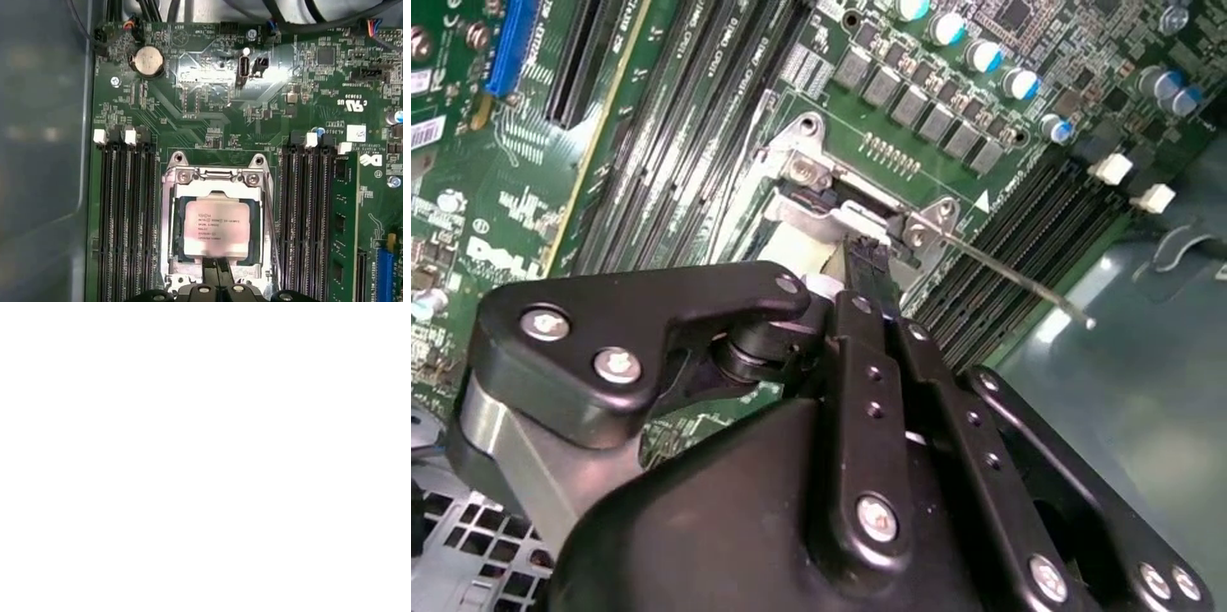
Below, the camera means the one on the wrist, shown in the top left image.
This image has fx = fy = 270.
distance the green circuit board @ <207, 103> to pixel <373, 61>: 0.119 meters
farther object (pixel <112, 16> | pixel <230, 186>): pixel <112, 16>
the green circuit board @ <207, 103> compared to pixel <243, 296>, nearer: pixel <243, 296>
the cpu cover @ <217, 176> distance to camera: 0.181 meters
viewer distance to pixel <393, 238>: 0.173 meters
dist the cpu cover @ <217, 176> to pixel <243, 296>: 0.088 meters
